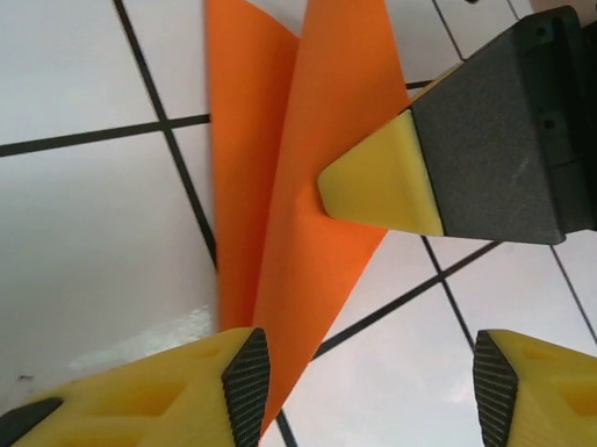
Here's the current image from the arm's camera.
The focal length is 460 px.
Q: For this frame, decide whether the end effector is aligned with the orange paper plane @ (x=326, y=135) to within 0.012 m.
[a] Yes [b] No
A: b
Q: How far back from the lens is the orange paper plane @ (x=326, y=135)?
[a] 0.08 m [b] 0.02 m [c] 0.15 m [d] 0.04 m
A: c
